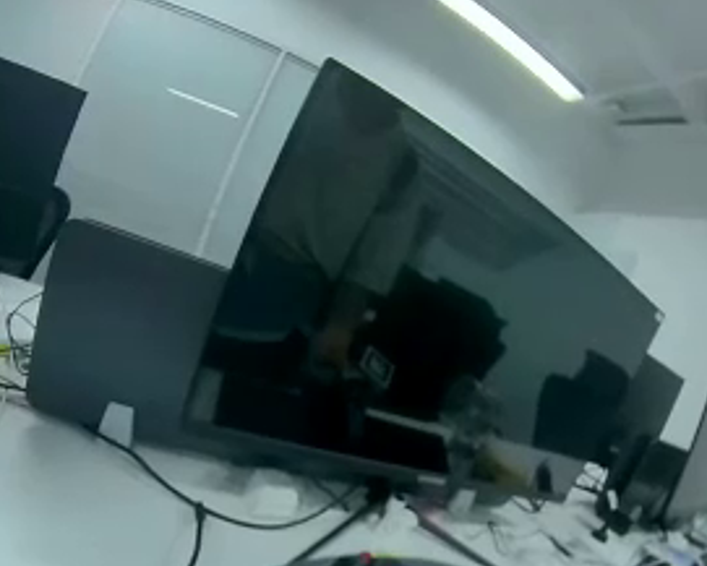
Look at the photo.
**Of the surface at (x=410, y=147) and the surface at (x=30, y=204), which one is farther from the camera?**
the surface at (x=30, y=204)

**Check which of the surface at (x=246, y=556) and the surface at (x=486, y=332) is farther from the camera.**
the surface at (x=486, y=332)

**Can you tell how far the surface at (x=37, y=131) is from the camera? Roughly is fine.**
around 669 millimeters

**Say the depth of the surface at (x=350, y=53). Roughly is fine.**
around 2810 millimeters

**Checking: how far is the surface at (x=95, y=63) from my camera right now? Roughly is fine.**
around 2293 millimeters

